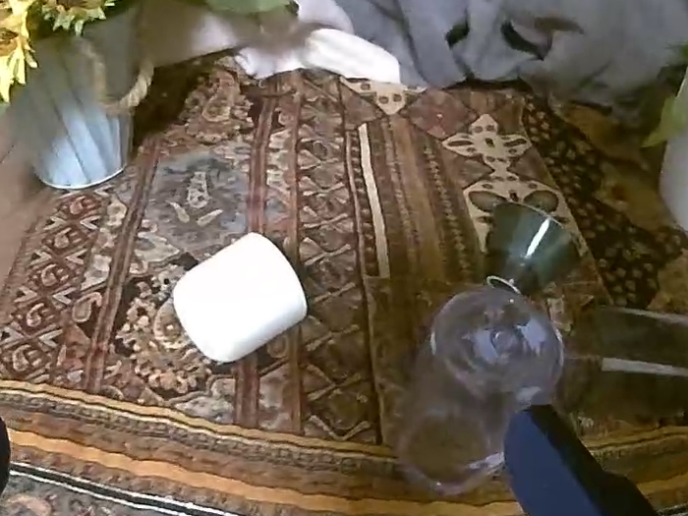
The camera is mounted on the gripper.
- Please state whether the white cup is down or up from the sunflower vase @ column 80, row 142 in the image frame.
(A) up
(B) down
- (B)
- in the image, relative to the sunflower vase, is the white cup left or right?
(A) left
(B) right
- (B)
- Is the 140 millimeters opening of the gripper wide enough for the white cup?
(A) No
(B) Yes
- (B)
